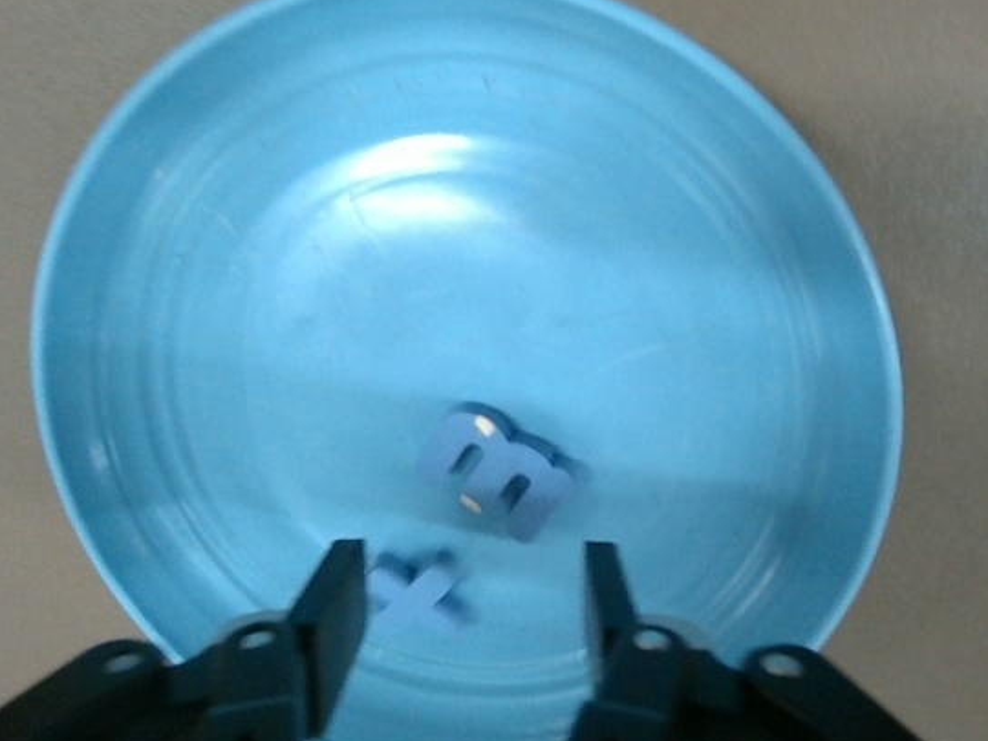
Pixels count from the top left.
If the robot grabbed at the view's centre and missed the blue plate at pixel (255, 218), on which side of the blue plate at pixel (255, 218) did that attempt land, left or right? Right
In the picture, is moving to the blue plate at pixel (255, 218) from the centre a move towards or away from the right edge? Away from
